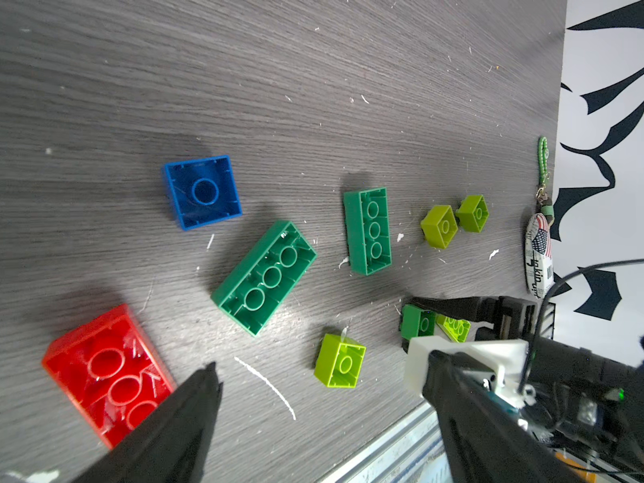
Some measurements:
Please report the distance between the lens and the lime square brick located at (339, 361).
A: 5.0 in B: 8.4 in C: 14.2 in
B
Estimate how far from the lens the red brick located at (108, 377) is.
A: 7.1 in B: 2.3 in C: 4.9 in D: 3.4 in
C
Quick one: depth of the blue brick located at (203, 192)?
A: 23.5 in B: 5.6 in C: 11.4 in D: 48.1 in
B
Please tell me whether pixel (343, 60) or pixel (18, 82) is farther from the camera.
A: pixel (343, 60) B: pixel (18, 82)
A
Give an estimate of the distance between the blue brick located at (203, 192) and the lego located at (265, 278).
A: 0.6 in B: 0.3 in C: 2.4 in D: 1.2 in
C
I'd like the distance from the camera to the lego located at (265, 278).
A: 25.1 in B: 6.7 in C: 13.0 in
B
